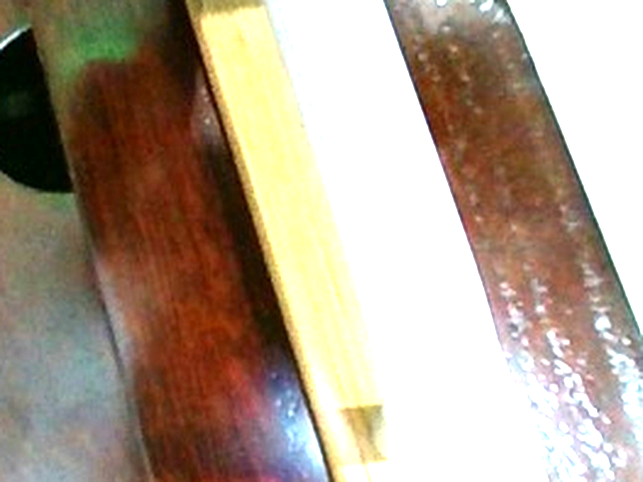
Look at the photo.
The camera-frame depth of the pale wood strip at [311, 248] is 14cm.
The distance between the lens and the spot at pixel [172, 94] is 16cm.
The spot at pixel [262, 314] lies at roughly 14cm from the camera.
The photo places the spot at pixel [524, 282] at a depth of 15cm.
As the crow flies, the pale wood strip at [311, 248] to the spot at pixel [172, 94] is 4cm.
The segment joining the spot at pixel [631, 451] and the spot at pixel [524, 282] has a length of 3cm.
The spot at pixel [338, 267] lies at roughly 14cm from the camera.
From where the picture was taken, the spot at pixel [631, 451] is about 15cm away.
